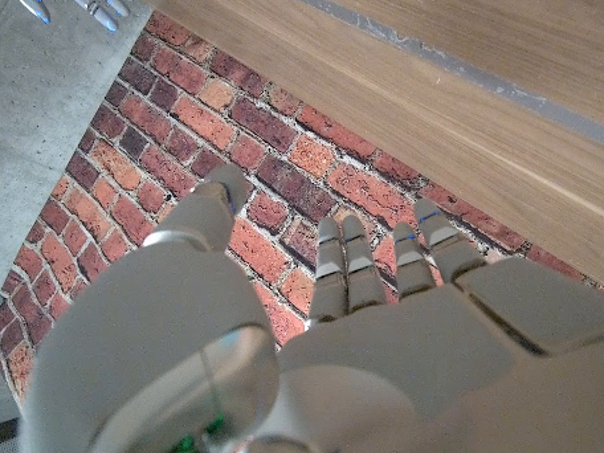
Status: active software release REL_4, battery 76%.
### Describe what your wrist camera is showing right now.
A grey robotic hand with jointed fingers reaches over a surface printed or built in a red and brown brick pattern. A wood-grain surface runs along the upper right, and a plain grey area is at the upper left, where the tips of some other silvery fingers peek in.

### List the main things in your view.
I can see a grey robotic hand, a red brick-patterned surface, a wood-grain surface and a patch of grey floor.

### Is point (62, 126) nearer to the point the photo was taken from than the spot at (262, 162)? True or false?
false

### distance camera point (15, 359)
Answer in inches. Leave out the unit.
29.6

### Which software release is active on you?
The active software release is REL_4.

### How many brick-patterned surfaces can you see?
I can see one brick-patterned surface.

